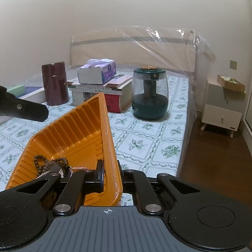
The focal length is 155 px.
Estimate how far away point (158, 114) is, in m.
0.458
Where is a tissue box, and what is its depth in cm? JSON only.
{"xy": [97, 72], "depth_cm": 48.7}
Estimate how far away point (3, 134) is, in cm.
44.4
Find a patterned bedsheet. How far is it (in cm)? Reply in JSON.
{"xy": [149, 140], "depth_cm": 37.9}
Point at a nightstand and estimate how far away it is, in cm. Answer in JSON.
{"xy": [223, 107], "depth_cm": 108.0}
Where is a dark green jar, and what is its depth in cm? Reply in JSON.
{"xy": [149, 95], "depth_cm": 44.2}
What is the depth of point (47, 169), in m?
0.245
